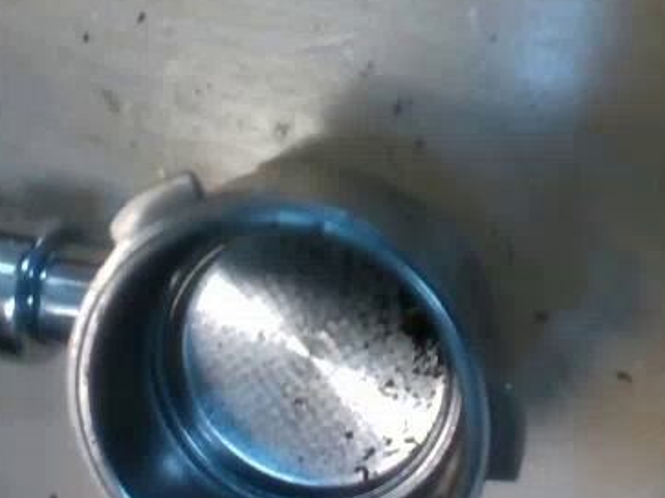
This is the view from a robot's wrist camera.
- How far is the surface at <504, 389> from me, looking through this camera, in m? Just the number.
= 0.180
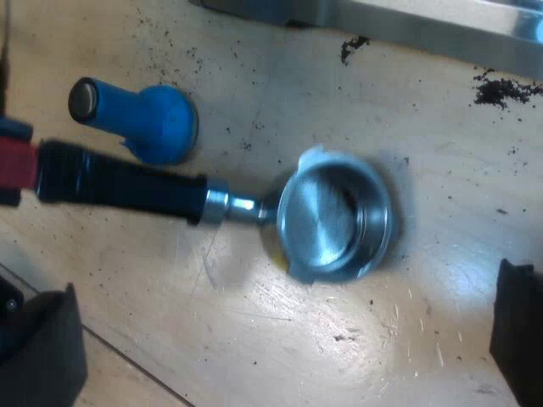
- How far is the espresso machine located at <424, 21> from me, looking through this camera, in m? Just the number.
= 0.224
